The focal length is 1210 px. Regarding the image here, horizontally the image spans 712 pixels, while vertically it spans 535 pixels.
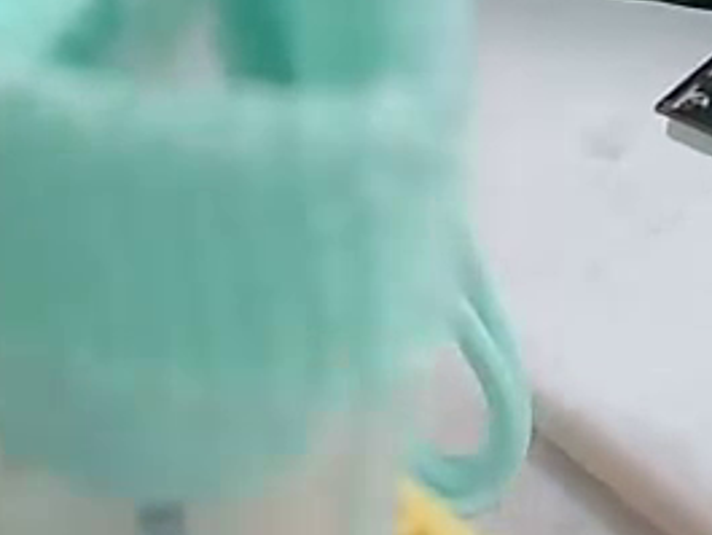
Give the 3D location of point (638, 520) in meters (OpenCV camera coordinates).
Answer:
(0.069, 0.062, 0.321)

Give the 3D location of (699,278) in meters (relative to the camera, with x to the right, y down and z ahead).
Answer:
(0.105, 0.003, 0.392)

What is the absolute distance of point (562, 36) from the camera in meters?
0.473

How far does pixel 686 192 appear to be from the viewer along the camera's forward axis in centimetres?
42.1

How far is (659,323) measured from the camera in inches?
14.73

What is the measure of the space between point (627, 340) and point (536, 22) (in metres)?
0.159

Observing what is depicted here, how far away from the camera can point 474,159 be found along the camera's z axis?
1.352 feet

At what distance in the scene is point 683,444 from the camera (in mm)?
343

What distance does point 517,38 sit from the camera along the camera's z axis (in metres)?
0.465

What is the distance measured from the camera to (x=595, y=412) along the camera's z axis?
1.128 feet

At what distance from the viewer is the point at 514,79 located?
448 mm

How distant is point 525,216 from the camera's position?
15.62 inches

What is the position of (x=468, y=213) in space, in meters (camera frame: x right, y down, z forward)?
(0.034, -0.016, 0.371)
